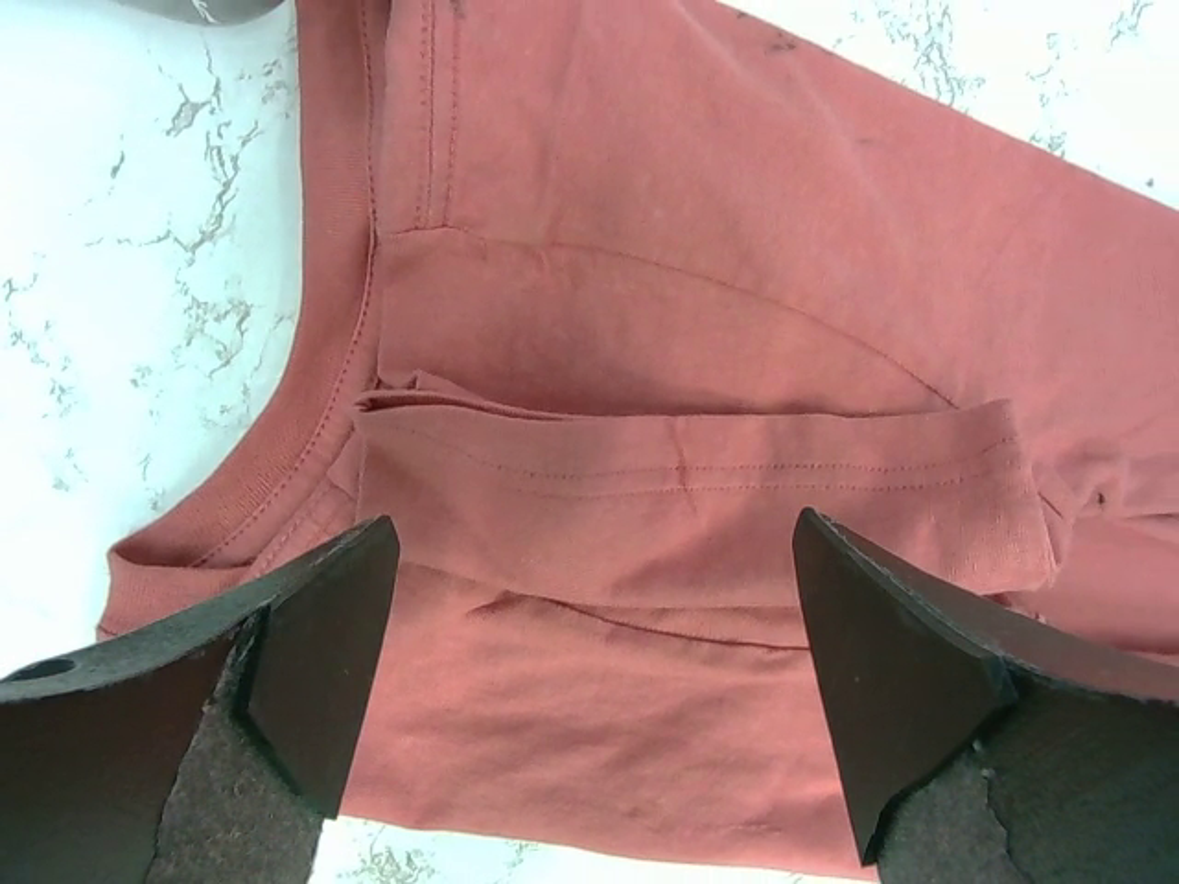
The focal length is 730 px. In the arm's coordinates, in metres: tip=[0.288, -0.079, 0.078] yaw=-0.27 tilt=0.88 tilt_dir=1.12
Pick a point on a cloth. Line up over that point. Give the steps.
Cloth: at (660, 280)
Where the gripper would land: (554, 507)
Gap right in the picture ≈ 0.031 m
Gap up in the picture ≈ 0.065 m
Picture right, in the arm's axes = (cos(yaw), sin(yaw)) = (cos(-0.27), sin(-0.27)) = (0.964, -0.267)
Picture up, in the arm's axes = (-sin(yaw), cos(yaw)) = (0.267, 0.964)
Move = gap right * picture right + gap up * picture up = 0.031 * (0.964, -0.267) + 0.065 * (0.267, 0.964) = (0.047, 0.054) m
New position = tip + move = (0.288, -0.079) + (0.047, 0.054) = (0.335, -0.025) m
Distance to move = sqrt(0.047^2 + 0.054^2) = 0.072 m
Lined up before moving (within 0.02 m)? 0.072 >= 0.02, so no
